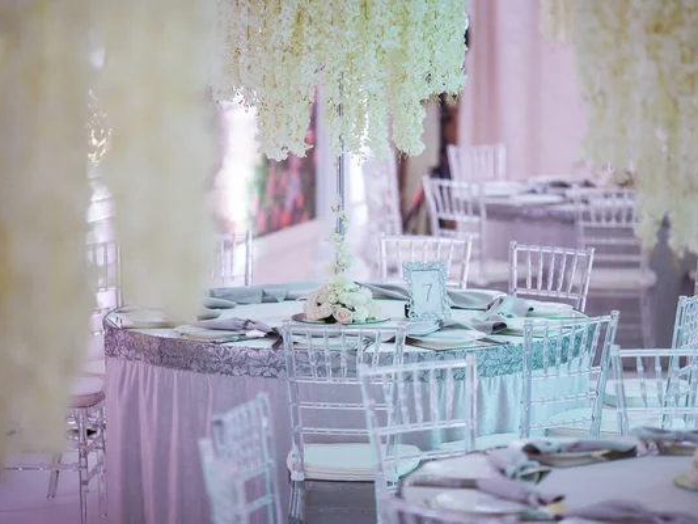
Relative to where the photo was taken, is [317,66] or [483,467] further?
[317,66]

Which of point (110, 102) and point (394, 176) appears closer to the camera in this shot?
point (110, 102)

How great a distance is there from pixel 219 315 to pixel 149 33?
217 centimetres

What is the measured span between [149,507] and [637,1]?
2.65 meters

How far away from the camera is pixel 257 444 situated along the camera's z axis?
11.1 ft

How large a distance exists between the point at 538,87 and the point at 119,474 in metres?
6.81

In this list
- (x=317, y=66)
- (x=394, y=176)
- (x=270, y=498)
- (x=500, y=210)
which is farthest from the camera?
(x=394, y=176)

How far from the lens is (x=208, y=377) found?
4.51 meters

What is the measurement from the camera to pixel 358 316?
466 cm

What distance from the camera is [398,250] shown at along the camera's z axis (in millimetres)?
6183

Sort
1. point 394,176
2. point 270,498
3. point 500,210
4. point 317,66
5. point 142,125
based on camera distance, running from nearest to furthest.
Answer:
1. point 142,125
2. point 270,498
3. point 317,66
4. point 500,210
5. point 394,176

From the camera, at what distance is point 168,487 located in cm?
466

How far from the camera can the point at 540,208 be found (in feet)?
25.7

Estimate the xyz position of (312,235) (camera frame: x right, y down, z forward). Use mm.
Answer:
(-306, -224, 10681)

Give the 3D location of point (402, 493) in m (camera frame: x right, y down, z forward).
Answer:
(0.13, 0.56, 3.11)

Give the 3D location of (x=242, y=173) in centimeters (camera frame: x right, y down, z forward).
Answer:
(-75, -62, 905)

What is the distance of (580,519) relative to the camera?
9.30 feet

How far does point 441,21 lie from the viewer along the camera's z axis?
14.8ft

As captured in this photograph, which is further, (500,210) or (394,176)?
(394,176)

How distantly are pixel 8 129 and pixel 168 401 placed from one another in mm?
1820

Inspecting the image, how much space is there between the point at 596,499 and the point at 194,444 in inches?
76.7

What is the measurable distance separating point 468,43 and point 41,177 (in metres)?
8.03

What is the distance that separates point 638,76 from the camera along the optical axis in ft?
10.1
